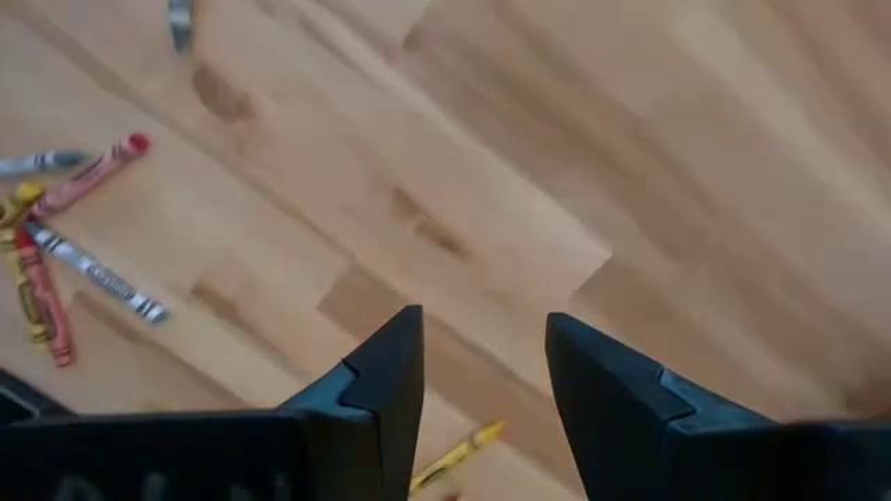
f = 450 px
Input: Should the TCP slide left or right to align with the red crayon at 60,196?
Output: left
Input: How far forward of the tool tip is the red crayon at 60,196, along the tool axis in centimetres? Digits only.
Output: 14.6
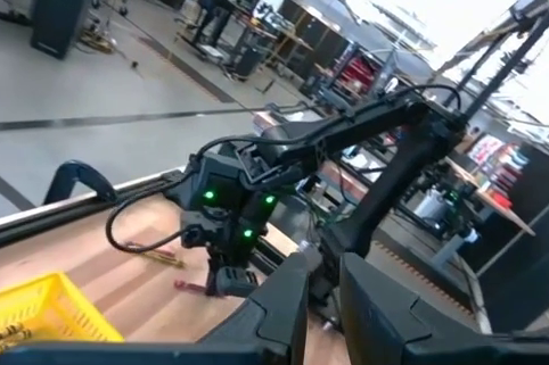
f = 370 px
Input: Should the TCP slide left or right to align with the yellow bin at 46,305?
Output: left
Input: How far forward of the tool tip is the yellow bin, along the tool axis in centimetres? Digits only.
Output: 23.6
